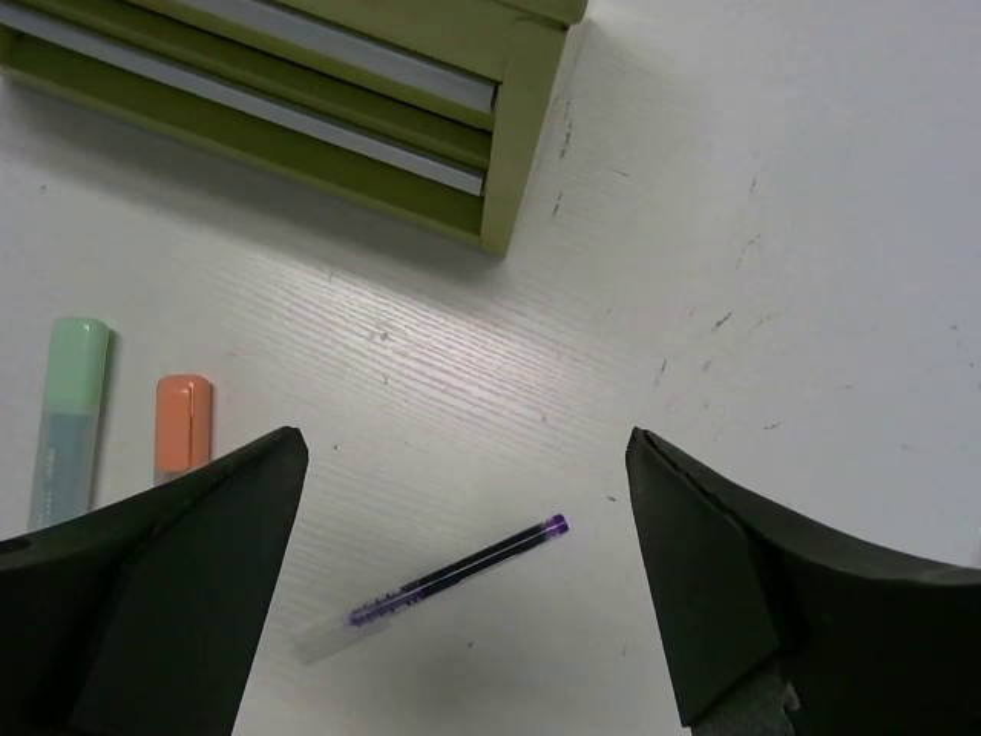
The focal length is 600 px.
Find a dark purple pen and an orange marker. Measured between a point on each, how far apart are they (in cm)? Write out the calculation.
Dark purple pen: at (328, 637), depth ≈ 28.4 cm
Orange marker: at (181, 397), depth ≈ 27.7 cm
Difference in the image plane ≈ 13.2 cm
Depth difference = 28.4 − 27.7 = 0.7 cm
Distance = √(difference in the image plane² + depth difference²) = √(13.2² + 0.7²) = 13.2 cm
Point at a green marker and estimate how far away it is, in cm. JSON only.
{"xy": [80, 341], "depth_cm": 27.6}
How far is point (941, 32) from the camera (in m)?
0.35
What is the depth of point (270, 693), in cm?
27.9
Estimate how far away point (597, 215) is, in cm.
31.9
